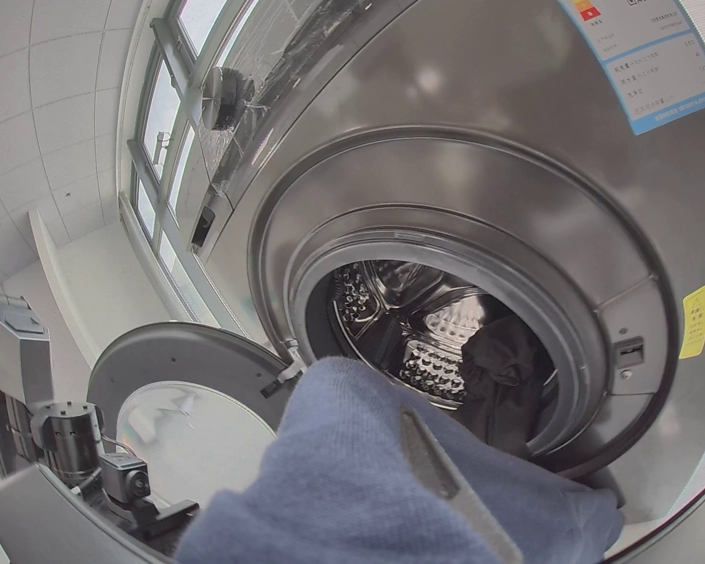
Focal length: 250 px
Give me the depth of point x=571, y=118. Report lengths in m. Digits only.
0.076
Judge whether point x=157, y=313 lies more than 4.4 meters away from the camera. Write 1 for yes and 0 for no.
0
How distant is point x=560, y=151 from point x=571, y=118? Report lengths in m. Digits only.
0.017
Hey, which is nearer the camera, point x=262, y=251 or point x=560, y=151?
point x=560, y=151
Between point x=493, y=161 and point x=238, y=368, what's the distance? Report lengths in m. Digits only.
0.373
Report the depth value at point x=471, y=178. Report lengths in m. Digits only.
0.125
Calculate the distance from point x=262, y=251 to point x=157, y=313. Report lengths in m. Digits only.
3.644
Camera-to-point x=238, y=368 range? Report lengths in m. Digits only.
0.334
